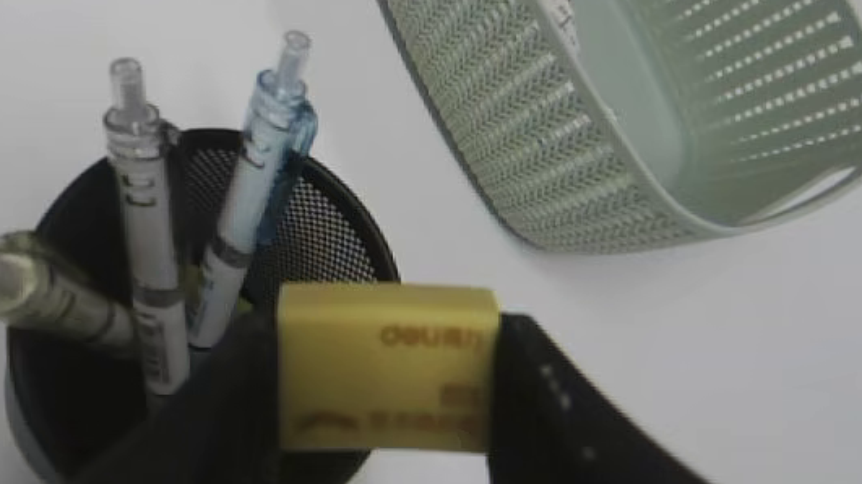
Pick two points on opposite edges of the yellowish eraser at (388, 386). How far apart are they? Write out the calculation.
Real size ≈ 2.3 cm
Edge pixels: (388, 283), (388, 447)
Size in the image = 447 - 283 = 164 px
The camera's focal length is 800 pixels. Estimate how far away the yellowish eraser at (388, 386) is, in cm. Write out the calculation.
Distance = focal length × real size / size in the image = 800 × 2.3 / 164 = 11.2 cm
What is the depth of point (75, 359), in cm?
18.4
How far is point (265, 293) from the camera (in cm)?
22.7
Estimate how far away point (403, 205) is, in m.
0.31
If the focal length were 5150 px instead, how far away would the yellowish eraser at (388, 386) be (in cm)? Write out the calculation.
Distance = focal length × real size / size in the image = 5150 × 2.3 / 164 = 72.2 cm
